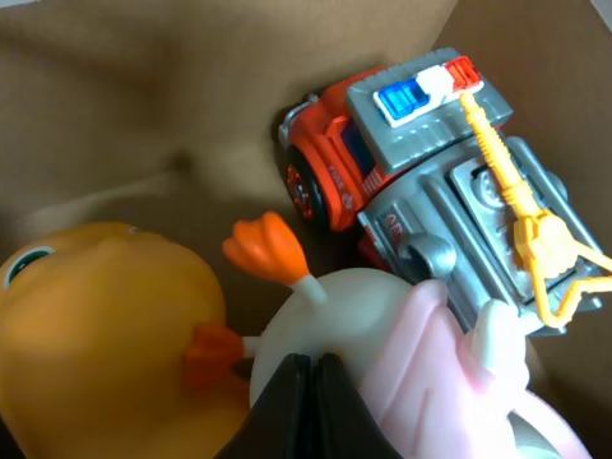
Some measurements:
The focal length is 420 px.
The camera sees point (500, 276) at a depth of 10 cm.
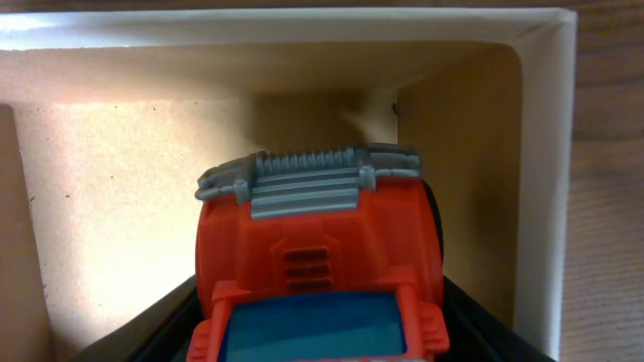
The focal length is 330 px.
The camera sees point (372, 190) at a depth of 7 cm.
